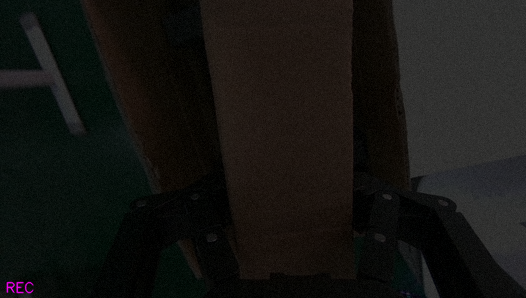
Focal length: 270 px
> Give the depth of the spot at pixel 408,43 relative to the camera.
39.2 cm
